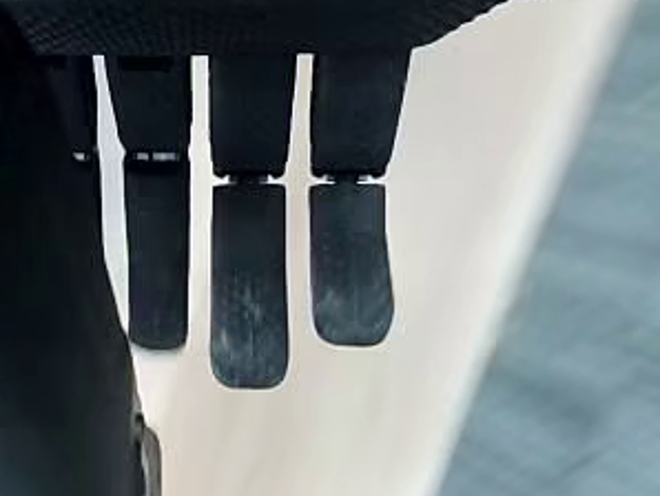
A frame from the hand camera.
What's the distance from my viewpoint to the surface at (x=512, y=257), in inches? 25.3 inches.
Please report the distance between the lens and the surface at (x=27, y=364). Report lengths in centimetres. Depth: 5.2 centimetres.
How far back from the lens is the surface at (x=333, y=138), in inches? Maybe 5.4 inches.
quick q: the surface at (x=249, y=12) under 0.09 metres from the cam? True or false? true
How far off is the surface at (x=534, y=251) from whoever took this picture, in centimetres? 66.5 centimetres, roughly.
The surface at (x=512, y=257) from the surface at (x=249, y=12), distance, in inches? Approximately 23.7 inches.
